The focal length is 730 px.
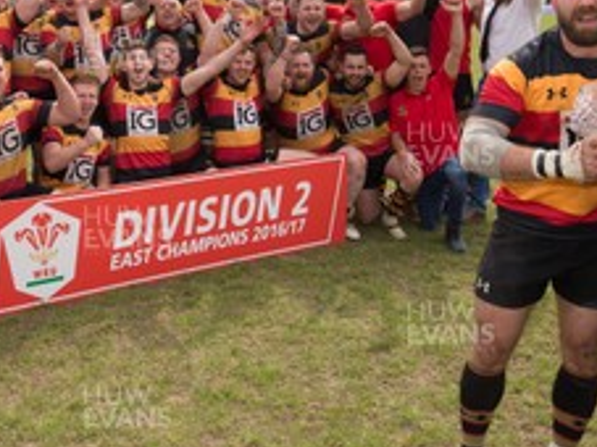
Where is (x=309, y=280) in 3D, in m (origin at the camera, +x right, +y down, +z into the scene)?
(0.05, 0.49, 6.89)

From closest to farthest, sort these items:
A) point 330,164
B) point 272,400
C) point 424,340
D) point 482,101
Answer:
1. point 482,101
2. point 272,400
3. point 424,340
4. point 330,164

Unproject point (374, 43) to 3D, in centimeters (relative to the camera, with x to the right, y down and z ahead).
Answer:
(79, -199, 810)

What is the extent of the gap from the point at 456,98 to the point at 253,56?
2701mm

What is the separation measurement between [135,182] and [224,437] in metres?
2.91

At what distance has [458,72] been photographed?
8.50m

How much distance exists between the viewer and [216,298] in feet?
21.0

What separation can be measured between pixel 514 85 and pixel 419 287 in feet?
11.5

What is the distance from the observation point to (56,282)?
19.7 ft

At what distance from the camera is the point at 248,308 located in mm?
6209

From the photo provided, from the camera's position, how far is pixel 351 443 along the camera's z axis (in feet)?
14.9

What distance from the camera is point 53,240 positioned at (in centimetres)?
586

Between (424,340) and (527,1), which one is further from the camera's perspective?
(527,1)

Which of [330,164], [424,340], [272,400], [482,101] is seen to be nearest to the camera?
[482,101]

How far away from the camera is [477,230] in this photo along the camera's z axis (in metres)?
8.68

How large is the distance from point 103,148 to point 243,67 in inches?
64.1

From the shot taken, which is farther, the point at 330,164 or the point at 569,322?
the point at 330,164

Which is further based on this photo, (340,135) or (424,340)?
(340,135)

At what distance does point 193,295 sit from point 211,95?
2.11m

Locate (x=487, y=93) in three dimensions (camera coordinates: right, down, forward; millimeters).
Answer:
(859, -628, 3622)

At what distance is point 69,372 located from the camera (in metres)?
5.06

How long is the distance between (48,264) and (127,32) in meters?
3.18

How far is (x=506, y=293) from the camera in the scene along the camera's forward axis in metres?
3.78
